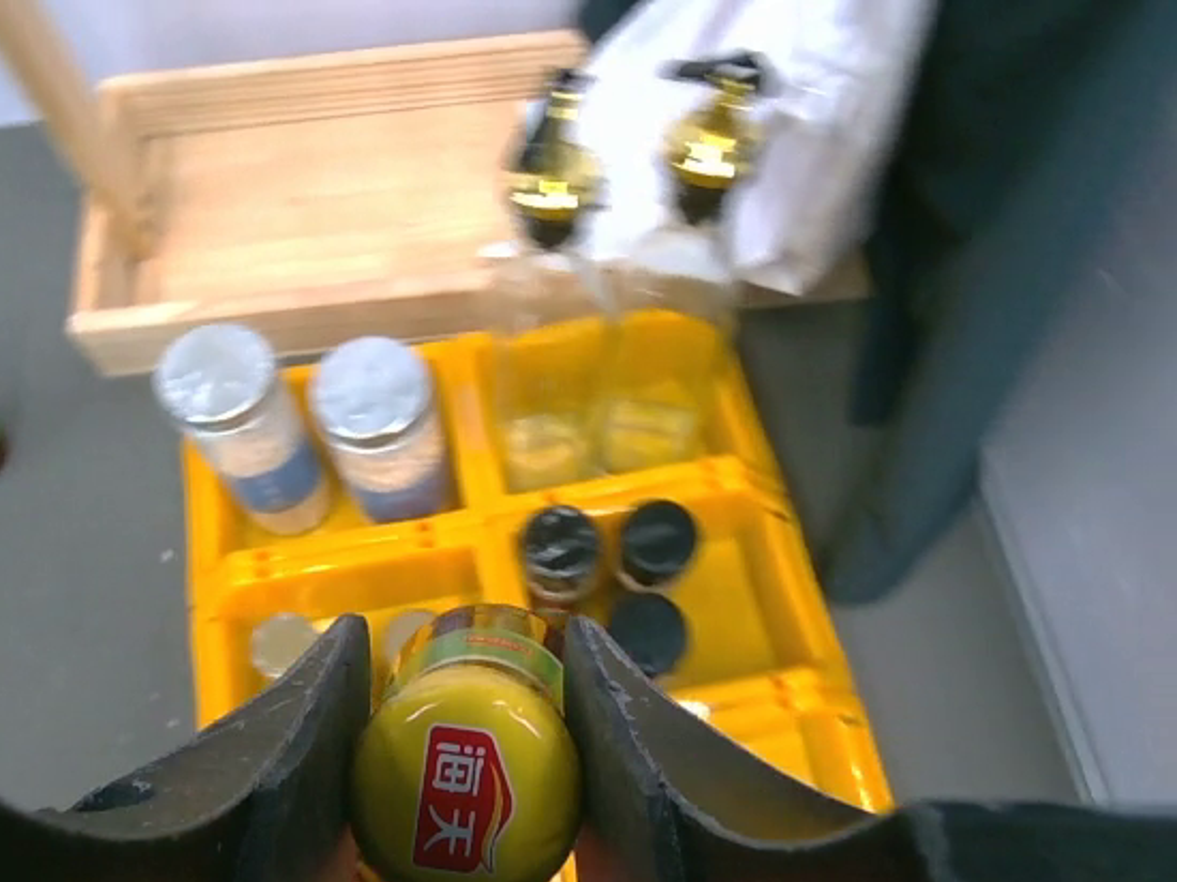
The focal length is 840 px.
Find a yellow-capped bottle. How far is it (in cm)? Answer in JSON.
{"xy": [679, 290], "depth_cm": 38.0}
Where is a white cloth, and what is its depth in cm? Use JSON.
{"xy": [842, 54], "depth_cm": 33.1}
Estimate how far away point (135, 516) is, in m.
0.55
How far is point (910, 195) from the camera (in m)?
0.46
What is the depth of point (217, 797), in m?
0.07
